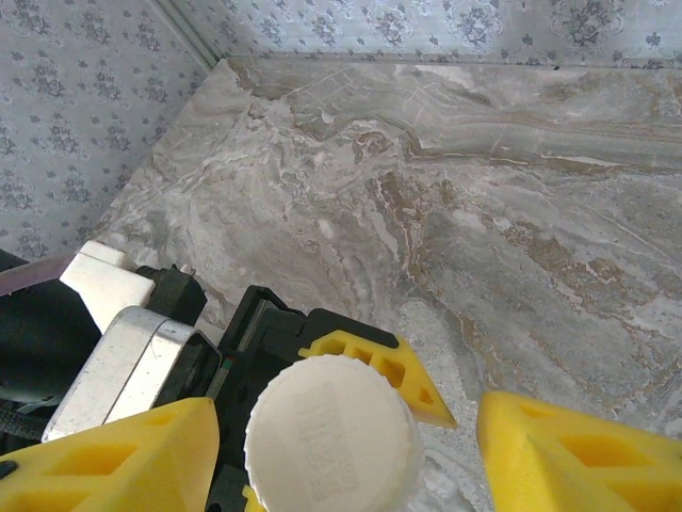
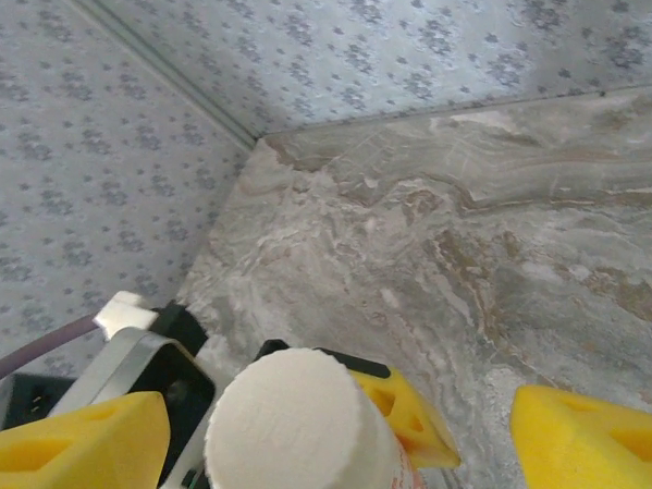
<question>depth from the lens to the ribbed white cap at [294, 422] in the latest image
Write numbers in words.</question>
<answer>nine centimetres</answer>
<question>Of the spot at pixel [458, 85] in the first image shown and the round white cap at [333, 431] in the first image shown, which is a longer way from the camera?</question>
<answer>the spot at pixel [458, 85] in the first image shown</answer>
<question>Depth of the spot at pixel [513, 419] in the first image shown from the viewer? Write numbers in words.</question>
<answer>eight centimetres</answer>
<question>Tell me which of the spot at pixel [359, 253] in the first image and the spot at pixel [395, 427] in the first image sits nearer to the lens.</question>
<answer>the spot at pixel [395, 427] in the first image</answer>
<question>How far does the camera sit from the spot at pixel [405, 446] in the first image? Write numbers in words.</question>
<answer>eight centimetres</answer>
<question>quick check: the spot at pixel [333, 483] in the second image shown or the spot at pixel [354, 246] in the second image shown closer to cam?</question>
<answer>the spot at pixel [333, 483] in the second image shown</answer>
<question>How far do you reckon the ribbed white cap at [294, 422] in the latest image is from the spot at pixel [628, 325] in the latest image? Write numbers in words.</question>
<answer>thirty-three centimetres</answer>
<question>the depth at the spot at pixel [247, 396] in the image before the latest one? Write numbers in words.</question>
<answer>sixteen centimetres</answer>
